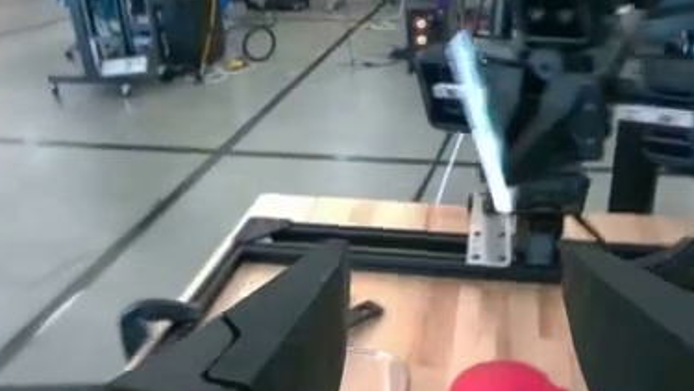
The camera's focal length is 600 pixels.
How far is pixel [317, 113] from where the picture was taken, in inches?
141.9in
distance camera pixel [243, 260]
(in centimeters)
75.7cm
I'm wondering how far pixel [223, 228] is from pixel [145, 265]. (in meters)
0.338m
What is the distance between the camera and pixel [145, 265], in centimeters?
233.3cm
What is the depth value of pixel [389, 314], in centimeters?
65.7cm
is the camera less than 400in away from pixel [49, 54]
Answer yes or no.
yes
